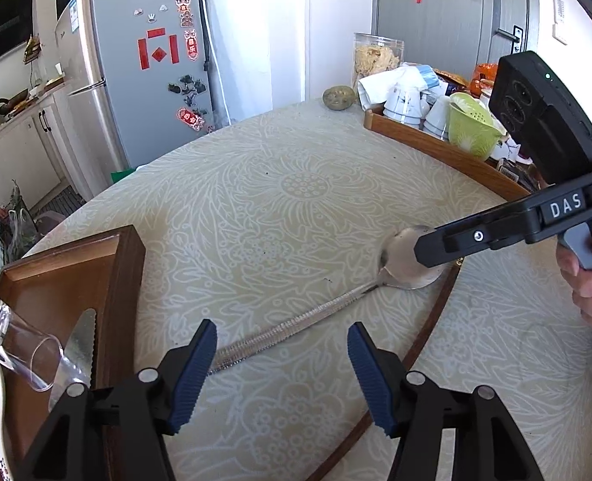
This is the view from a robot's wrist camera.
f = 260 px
> Estimate the true distance between the stone at pixel column 338, row 97 and the lighter tray at pixel column 431, row 146. (Unit: cm) Reply in plain English.
The Euclidean distance from the stone at pixel column 338, row 97 to the lighter tray at pixel column 431, row 146 measures 18.6 cm.
> Let me know the depth of the spot at pixel column 355, row 381. (Unit: cm) Reply in plain English.
The spot at pixel column 355, row 381 sits 12.5 cm from the camera.
> Where along the depth axis is the lighter tray at pixel column 431, row 146, counting from the camera? (Unit: cm) Reply in plain English.
Measured from the camera, the lighter tray at pixel column 431, row 146 is 31.0 cm away.
> How far apart, point to point, are the spot at pixel column 372, row 453 and the dark wooden tray at pixel column 124, row 291? (Unit: cm) Reply in plain English.
Measured point to point, the spot at pixel column 372, row 453 and the dark wooden tray at pixel column 124, row 291 are 17.4 cm apart.
> Which has more distance from the camera: the long metal spoon at pixel column 406, row 261 or the dark brown chopstick at pixel column 423, row 338? Reply in plain English.
Comparing the long metal spoon at pixel column 406, row 261 and the dark brown chopstick at pixel column 423, row 338, the more distant object is the long metal spoon.
> Judge whether the patterned round table at pixel column 303, row 189 lies more than 55 cm away from the camera. (yes/no)
no
